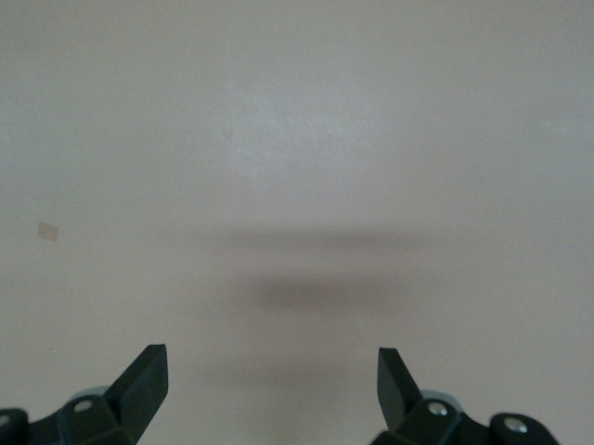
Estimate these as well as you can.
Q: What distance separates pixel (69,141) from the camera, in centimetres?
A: 52.5 centimetres
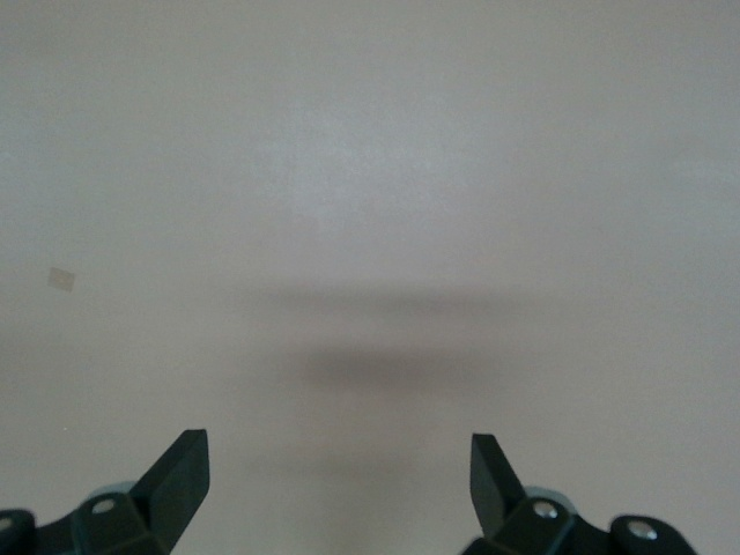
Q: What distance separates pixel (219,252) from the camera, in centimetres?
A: 54.1 centimetres
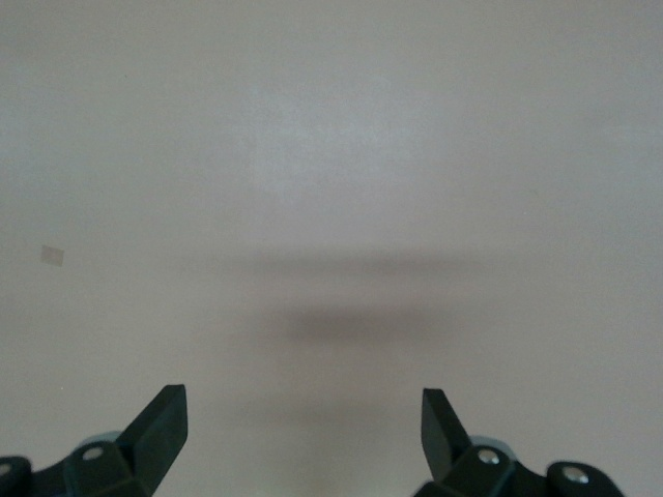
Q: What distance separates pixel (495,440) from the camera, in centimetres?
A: 57.9 centimetres
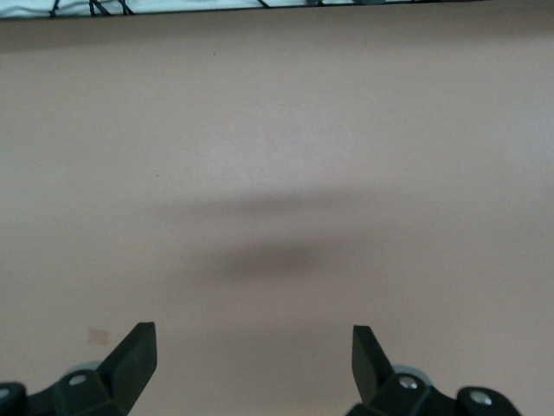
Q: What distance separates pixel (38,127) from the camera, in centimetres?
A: 47.1 centimetres
